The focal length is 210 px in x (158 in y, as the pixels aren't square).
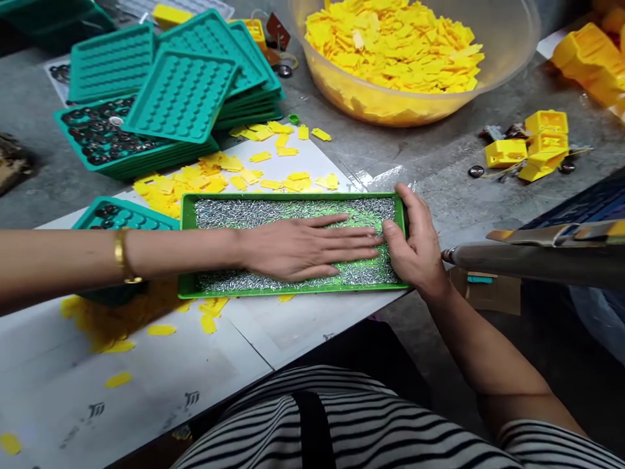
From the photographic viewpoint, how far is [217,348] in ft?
0.87

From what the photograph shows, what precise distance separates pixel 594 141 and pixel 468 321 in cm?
42.2

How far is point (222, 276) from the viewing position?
0.26 meters

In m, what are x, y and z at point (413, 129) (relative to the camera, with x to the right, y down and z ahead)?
(0.146, -0.199, 0.286)

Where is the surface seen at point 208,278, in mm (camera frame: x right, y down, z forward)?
(-115, 66, 257)

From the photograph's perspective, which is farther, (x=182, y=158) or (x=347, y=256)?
(x=182, y=158)

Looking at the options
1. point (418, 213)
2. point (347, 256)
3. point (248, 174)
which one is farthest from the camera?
point (248, 174)

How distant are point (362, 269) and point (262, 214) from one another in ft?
0.50

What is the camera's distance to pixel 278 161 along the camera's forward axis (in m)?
0.29

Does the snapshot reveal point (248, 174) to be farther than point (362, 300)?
Yes

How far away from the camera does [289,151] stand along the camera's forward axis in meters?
0.29

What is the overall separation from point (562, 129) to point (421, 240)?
0.33m

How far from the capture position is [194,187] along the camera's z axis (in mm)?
283

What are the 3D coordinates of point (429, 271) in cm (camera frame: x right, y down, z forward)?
(11.7, 4.8, 19.5)

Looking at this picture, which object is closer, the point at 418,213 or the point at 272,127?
the point at 418,213

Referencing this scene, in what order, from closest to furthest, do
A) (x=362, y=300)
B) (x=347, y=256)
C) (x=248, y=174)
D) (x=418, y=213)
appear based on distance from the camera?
(x=418, y=213)
(x=347, y=256)
(x=362, y=300)
(x=248, y=174)

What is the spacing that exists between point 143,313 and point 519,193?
52.9 centimetres

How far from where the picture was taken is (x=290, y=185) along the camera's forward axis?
0.28 metres

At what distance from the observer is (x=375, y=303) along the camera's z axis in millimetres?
259

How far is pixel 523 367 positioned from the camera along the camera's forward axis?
20.1cm

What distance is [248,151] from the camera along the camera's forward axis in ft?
0.96

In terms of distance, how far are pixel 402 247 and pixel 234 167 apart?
9.73 inches

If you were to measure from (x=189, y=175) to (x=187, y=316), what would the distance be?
0.23 metres
